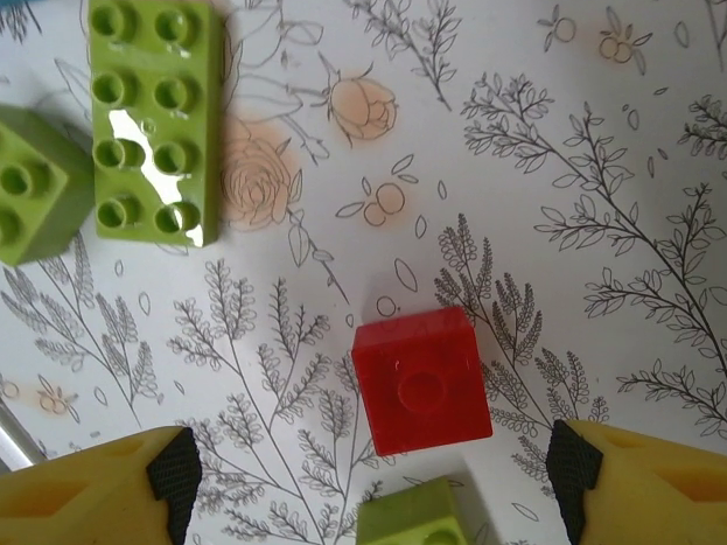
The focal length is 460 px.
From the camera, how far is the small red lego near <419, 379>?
11.8 centimeters
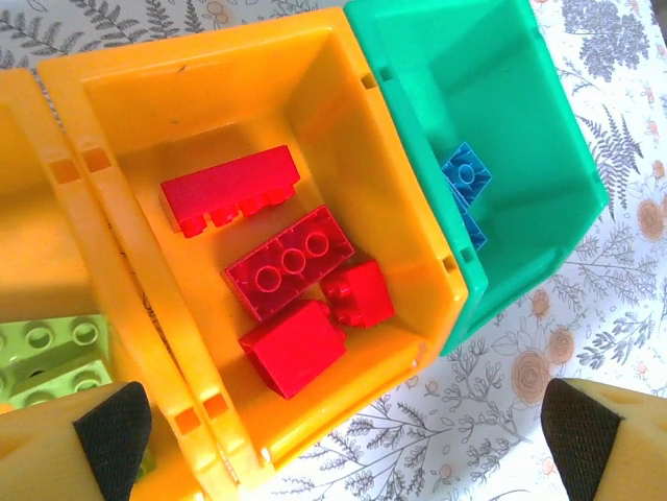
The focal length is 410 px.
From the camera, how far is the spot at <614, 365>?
33.9 centimeters
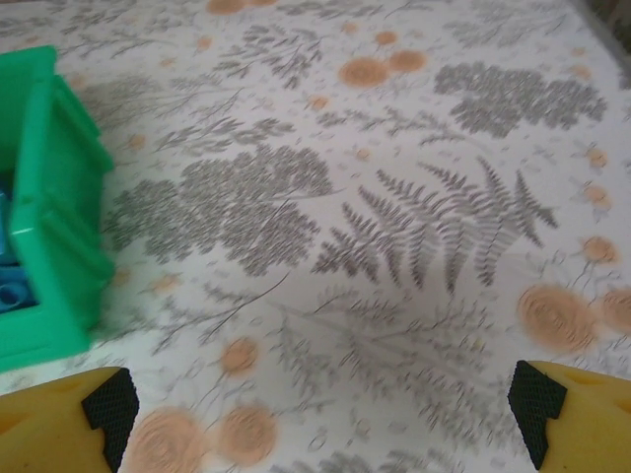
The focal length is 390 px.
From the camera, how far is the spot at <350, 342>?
21.0 centimeters
